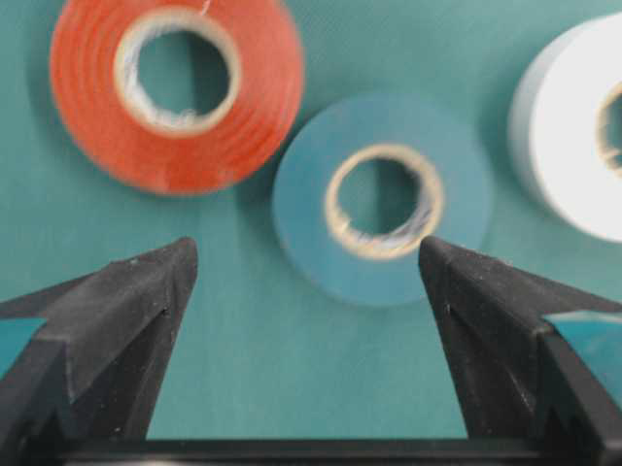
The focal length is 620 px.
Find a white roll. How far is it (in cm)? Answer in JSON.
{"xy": [573, 131], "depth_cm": 19.9}
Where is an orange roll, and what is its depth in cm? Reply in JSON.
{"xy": [176, 89], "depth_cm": 20.4}
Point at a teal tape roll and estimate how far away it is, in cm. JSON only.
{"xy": [381, 199], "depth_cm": 21.7}
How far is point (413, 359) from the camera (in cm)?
23.1
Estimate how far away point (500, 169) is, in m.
0.219
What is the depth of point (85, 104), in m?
0.186
